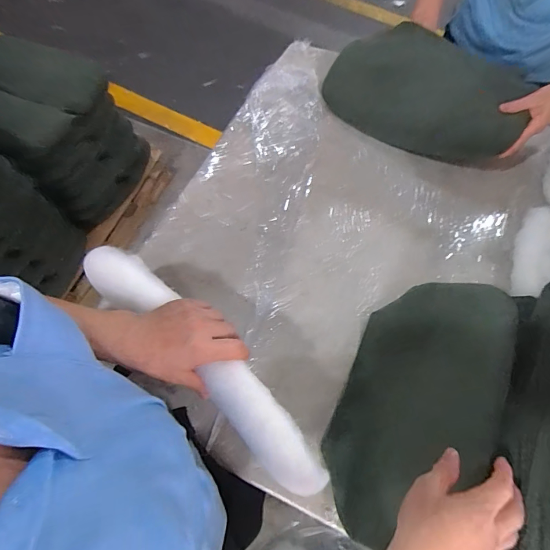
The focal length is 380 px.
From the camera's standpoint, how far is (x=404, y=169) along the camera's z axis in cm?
88.0

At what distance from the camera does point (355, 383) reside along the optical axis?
676 millimetres

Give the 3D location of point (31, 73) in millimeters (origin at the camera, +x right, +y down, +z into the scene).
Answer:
(-763, -632, 1197)

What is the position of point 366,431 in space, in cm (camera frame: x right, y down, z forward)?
(15.1, 25.8, 62.9)

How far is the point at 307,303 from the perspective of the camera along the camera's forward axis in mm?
743

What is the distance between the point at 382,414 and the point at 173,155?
1.603m

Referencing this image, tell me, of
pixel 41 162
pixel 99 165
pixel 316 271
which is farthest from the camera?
pixel 99 165

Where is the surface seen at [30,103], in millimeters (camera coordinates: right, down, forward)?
(-762, -534, 1193)

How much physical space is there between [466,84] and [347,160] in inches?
11.50

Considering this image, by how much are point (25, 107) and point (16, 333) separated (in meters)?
1.225

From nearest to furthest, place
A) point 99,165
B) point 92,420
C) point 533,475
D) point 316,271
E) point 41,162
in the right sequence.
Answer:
point 92,420 < point 533,475 < point 316,271 < point 41,162 < point 99,165

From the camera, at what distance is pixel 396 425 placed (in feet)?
2.010

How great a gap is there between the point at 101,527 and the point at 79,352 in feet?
0.486

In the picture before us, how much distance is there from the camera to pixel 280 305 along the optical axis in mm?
738

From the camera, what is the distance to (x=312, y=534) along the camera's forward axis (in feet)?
3.674

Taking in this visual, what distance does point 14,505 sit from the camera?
20.0cm

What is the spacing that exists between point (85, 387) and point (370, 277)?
58.1 cm

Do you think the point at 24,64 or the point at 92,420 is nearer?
the point at 92,420

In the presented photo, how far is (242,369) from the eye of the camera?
481 mm

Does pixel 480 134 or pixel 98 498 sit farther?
pixel 480 134

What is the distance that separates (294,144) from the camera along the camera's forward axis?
884mm

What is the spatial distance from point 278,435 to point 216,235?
44.8 cm

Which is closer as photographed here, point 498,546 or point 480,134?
point 498,546
